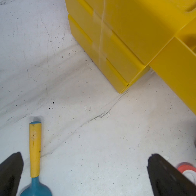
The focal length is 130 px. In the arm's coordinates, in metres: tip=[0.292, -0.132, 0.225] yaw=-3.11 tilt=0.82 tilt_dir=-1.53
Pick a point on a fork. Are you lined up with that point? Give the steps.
Fork: at (34, 149)
Where the gripper would land, going straight down: (88, 146)
Error right in the image ≈ -0.111 m
Error up in the image ≈ -0.005 m
Image right, in the arm's axes = (cos(yaw), sin(yaw)) = (cos(-3.11), sin(-3.11)) = (-1.000, -0.032)
Image up, in the arm's axes = (-sin(yaw), cos(yaw)) = (0.032, -1.000)
Move = error right × image right + error up × image up = -0.111 × (-1.000, -0.032) + (-0.005) × (0.032, -1.000) = (0.111, 0.009) m
Goal = tip + move = (0.292, -0.132) + (0.111, 0.009) = (0.403, -0.123) m
Distance to move = √(0.111² + 0.009²) = 0.111 m
Lined up (within 0.02 m)? 0.111 ≥ 0.02, so no
